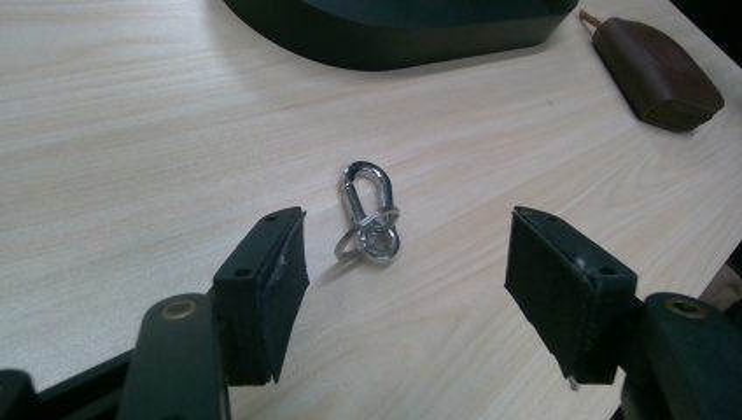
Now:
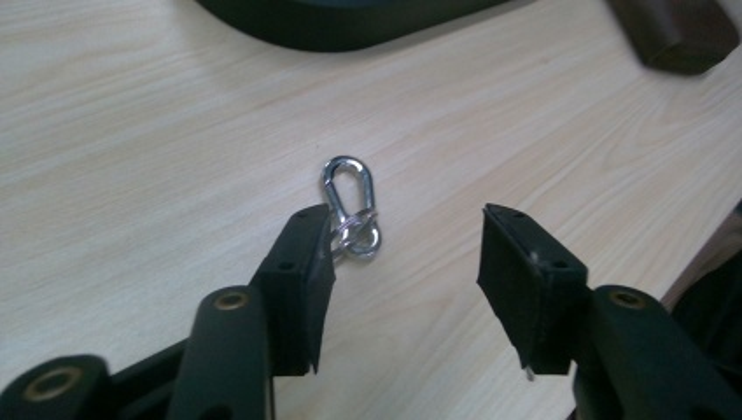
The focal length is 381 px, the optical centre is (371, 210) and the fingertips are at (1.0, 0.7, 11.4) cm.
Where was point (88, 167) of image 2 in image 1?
[107, 142]
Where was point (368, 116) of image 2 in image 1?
[388, 130]
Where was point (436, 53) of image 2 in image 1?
[452, 83]
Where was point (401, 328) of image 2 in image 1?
[416, 337]
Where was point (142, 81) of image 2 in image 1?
[172, 71]
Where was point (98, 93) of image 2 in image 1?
[127, 76]
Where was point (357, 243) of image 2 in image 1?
[375, 245]
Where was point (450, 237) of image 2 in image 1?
[465, 251]
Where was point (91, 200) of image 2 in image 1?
[106, 174]
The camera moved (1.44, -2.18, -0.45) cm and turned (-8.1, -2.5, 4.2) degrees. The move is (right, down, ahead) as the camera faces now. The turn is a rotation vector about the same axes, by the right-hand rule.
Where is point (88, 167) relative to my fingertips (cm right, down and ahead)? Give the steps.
Same point in image 1: (107, 142)
Lens distortion: small
Corrected for the turn = (107, 142) rotated by (8.1, 2.5, -4.2) degrees = (117, 107)
Disparity in y = 107 − 167 = -60 px
Pixels from centre = 107 − 210 = -103 px
Depth = (focal length × move down − pixels from centre × move ahead) ÷ disparity = (381 × (-2.18) − (-103) × (-0.45)) ÷ (-60) = (-830.58 − 46.35) ÷ (-60) = -876.93 ÷ (-60) = 14.6 cm
Right of the camera ≈ -11.0 cm
Down from the camera ≈ -1.7 cm
From the fingertips = (right, down, depth) − fingertips = (-11.0, -1.7, 14.6) − (1.0, 0.7, 11.4) = (-12.0, -2.4, 3.2) cm
Between the fingers? no
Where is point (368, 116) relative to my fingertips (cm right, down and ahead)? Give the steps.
Same point in image 1: (388, 130)
Lens distortion: small
Corrected for the turn = (388, 130) rotated by (8.1, 2.5, -4.2) degrees = (398, 70)
Disparity in y = 70 − 116 = -46 px
Pixels from centre = 70 − 210 = -140 px
Depth = (focal length × move down − pixels from centre × move ahead) ÷ disparity = (381 × (-2.18) − (-140) × (-0.45)) ÷ (-46) = (-830.58 − 63) ÷ (-46) = -893.58 ÷ (-46) = 19.4 cm
Right of the camera = (x − centre x) × depth ÷ focal length = (368 − 371) × 19.4 ÷ 381 = -0.2 cm
Down from the camera = (y − centre y) × depth ÷ focal length = (116 − 210) × 19.4 ÷ 381 = -4.8 cm
From the fingertips = (right, down, depth) − fingertips = (-0.2, -4.8, 19.4) − (1.0, 0.7, 11.4) = (-1.2, -5.5, 8.0) cm
Between the fingers? no
